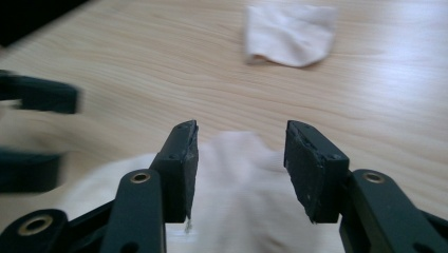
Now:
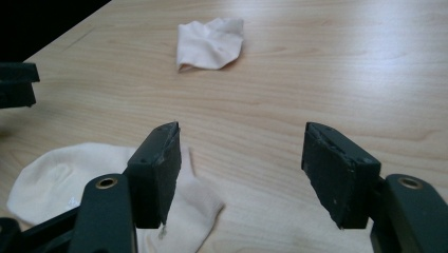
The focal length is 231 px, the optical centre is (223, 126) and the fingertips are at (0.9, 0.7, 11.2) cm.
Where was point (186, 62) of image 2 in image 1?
[260, 53]
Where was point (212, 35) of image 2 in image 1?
[291, 24]
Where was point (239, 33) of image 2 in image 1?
[328, 26]
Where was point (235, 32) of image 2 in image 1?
[322, 24]
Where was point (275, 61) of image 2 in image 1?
[374, 67]
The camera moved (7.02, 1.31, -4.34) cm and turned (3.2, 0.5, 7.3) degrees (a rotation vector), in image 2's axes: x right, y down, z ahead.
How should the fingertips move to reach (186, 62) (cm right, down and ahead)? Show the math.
Same point in image 1: (260, 53)
Lens distortion: small
With the camera's turn undone = (260, 53) rotated by (-3.2, -0.5, -7.3) degrees = (249, 63)
Parallax in x = 249 − 186 = 63 px
Pixels from centre = 249 − 223 = 26 px
Depth = (focal length × move right − pixels from centre × move ahead) ÷ parallax = (231 × 7.02 − 26 × (-4.34)) ÷ 63 = (1621.62 − (-112.84)) ÷ 63 = 1734.46 ÷ 63 = 27.5 cm
Right of the camera = (x − centre x) × depth ÷ focal length = (186 − 223) × 27.5 ÷ 231 = -4.4 cm
Down from the camera = (y − centre y) × depth ÷ focal length = (62 − 126) × 27.5 ÷ 231 = -7.6 cm
Offset = (right, down, depth) − fingertips = (-4.4, -7.6, 27.5) − (0.9, 0.7, 11.2) = (-5.3, -8.3, 16.3) cm
Between the fingers? no
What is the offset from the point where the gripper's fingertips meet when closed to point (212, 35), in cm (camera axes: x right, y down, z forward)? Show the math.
Same point in image 1: (291, 24)
Lens distortion: small
With the camera's turn undone = (291, 24) rotated by (-3.2, -0.5, -7.3) degrees = (275, 32)
Parallax in x = 275 − 212 = 63 px
Pixels from centre = 275 − 223 = 52 px
Depth = (focal length × move right − pixels from centre × move ahead) ÷ parallax = (231 × 7.02 − 52 × (-4.34)) ÷ 63 = (1621.62 − (-225.68)) ÷ 63 = 1847.3 ÷ 63 = 29.3 cm
Right of the camera = (x − centre x) × depth ÷ focal length = (212 − 223) × 29.3 ÷ 231 = -1.4 cm
Down from the camera = (y − centre y) × depth ÷ focal length = (35 − 126) × 29.3 ÷ 231 = -11.5 cm
Offset = (right, down, depth) − fingertips = (-1.4, -11.5, 29.3) − (0.9, 0.7, 11.2) = (-2.3, -12.2, 18.1) cm
Between the fingers? no
